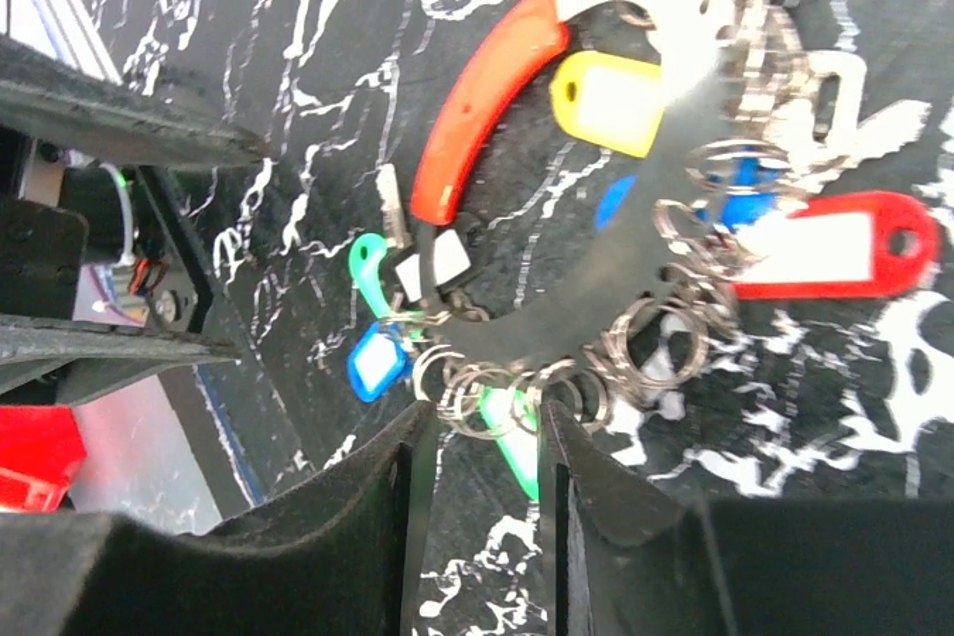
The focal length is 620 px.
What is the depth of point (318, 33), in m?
0.25
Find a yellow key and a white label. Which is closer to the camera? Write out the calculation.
Yellow key: at (608, 108), depth ≈ 16.0 cm
White label: at (816, 249), depth ≈ 13.6 cm
Compare the depths: 13.6 < 16.0
Closer: white label
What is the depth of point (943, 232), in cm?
12.2
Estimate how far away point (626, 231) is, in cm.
15.7
